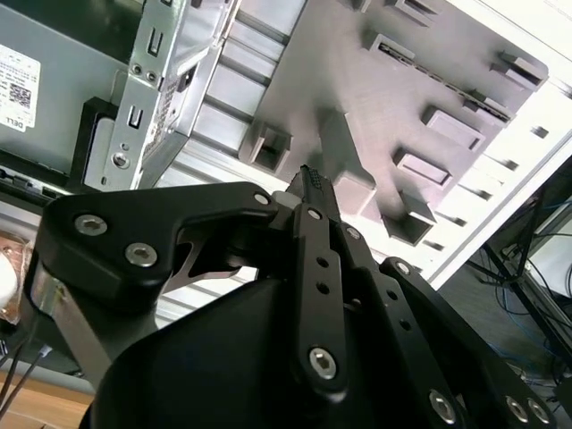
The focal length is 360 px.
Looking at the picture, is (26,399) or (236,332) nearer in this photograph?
(236,332)

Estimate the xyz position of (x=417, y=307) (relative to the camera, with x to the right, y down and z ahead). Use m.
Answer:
(0.041, 0.030, 0.110)

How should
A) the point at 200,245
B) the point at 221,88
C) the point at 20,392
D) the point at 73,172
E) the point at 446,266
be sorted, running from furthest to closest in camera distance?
the point at 20,392 > the point at 446,266 > the point at 221,88 > the point at 73,172 > the point at 200,245

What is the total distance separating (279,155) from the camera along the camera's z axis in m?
0.330

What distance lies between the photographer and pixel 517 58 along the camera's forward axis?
28.1 centimetres

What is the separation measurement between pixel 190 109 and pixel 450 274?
362 millimetres

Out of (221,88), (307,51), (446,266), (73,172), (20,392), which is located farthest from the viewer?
(20,392)

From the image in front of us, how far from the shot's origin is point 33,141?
0.195 m

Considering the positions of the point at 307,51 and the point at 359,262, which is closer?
the point at 359,262

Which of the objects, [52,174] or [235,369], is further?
[52,174]

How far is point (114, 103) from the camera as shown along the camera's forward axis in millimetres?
181

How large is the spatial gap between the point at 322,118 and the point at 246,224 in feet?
0.818

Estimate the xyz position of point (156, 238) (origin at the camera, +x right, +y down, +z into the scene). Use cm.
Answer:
(-3.0, 0.6, 8.2)

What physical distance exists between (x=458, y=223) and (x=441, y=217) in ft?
0.070

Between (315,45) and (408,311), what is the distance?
10.64 inches

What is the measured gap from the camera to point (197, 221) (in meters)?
0.095

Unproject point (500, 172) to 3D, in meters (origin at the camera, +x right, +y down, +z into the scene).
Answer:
(0.226, -0.041, 0.367)

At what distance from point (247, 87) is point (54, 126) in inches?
7.06

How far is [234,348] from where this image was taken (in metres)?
0.069

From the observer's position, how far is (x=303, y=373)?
0.062 meters

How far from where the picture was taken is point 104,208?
0.083 m

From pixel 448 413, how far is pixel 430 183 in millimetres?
320

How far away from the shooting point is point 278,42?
1.012ft
